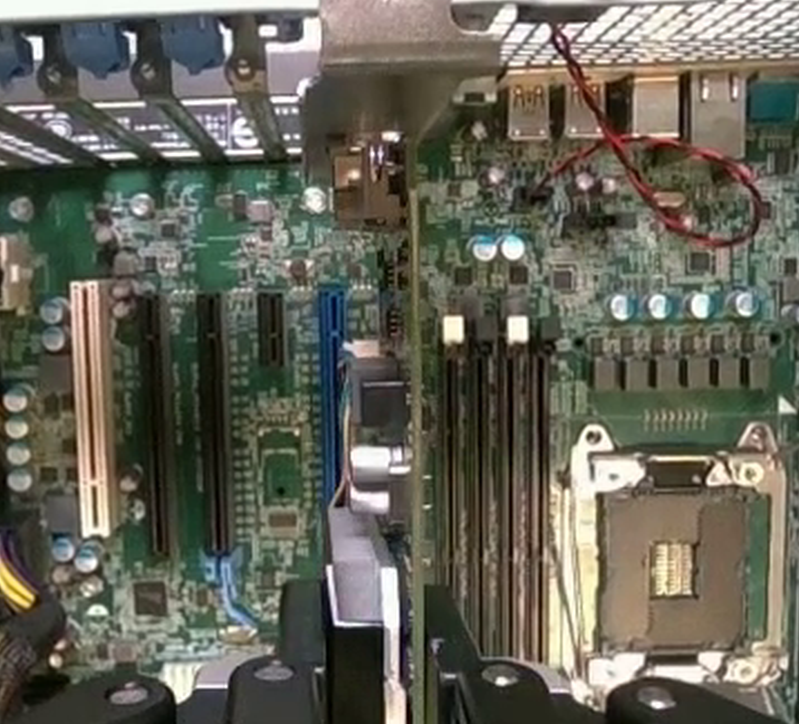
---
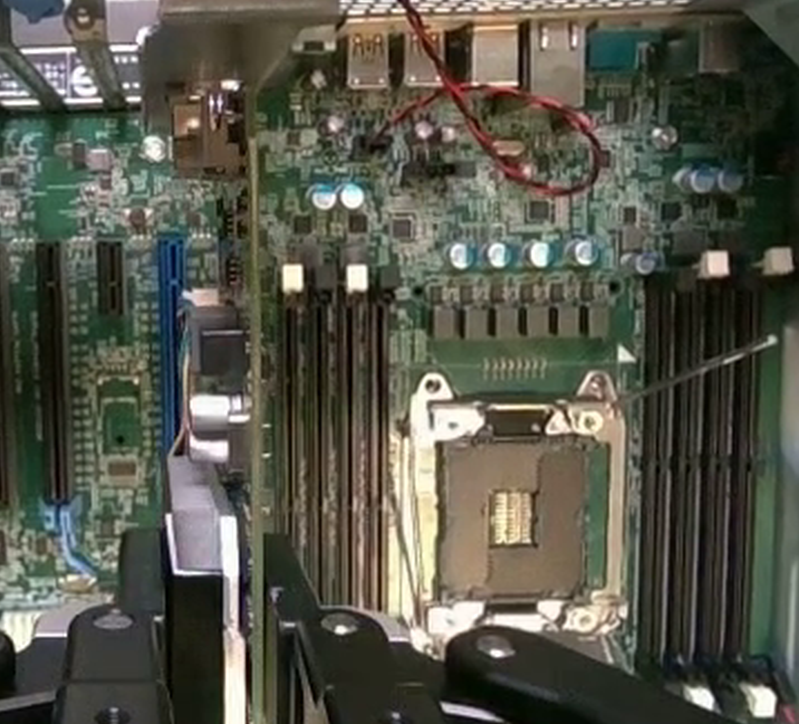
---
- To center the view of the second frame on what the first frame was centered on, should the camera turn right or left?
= left
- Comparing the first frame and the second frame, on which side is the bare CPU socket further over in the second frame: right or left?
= left
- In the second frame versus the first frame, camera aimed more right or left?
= right
